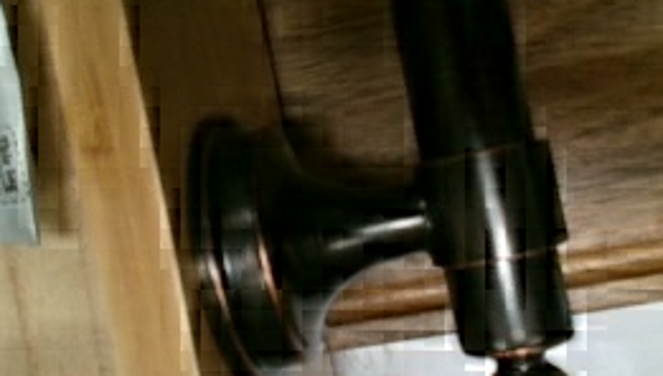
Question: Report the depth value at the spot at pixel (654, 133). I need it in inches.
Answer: It's 7.8 inches away.

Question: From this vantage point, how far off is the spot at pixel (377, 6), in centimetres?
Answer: Close to 21.0 centimetres.

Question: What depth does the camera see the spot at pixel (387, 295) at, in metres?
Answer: Looks like 0.211 metres.

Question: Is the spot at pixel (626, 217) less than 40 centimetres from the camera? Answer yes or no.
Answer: yes

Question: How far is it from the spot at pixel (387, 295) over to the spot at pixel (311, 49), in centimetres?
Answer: approx 7.0 centimetres

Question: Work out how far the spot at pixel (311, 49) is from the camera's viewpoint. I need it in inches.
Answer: The depth is 8.4 inches.

